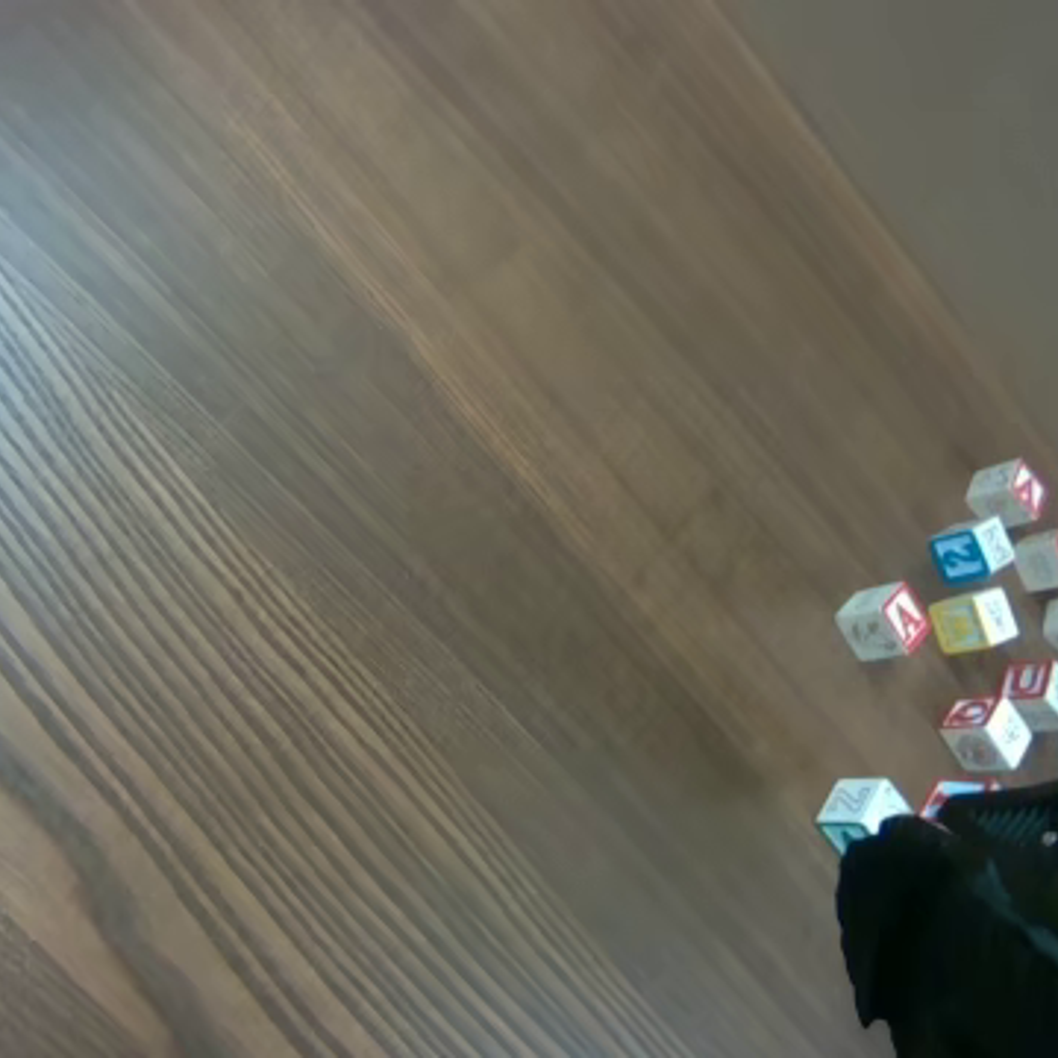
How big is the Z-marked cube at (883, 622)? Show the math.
True span ~ 4.0 cm
Edge pixels: (847, 641), (918, 606)
Apparent span = sqrt((918 - 847)**2 + (641 - 606)**2) = 79 px
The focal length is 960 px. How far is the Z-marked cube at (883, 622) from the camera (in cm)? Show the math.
Distance from the camera = focal length * true span / apparent span = 960 * 4.0 / 79 = 48.6 cm
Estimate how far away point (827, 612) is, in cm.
51.7
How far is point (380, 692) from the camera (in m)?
0.386
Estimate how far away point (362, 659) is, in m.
0.386
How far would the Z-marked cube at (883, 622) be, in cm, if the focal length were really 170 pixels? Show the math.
Distance from the camera = focal length * true span / apparent span = 170 * 4.0 / 79 = 8.6 cm
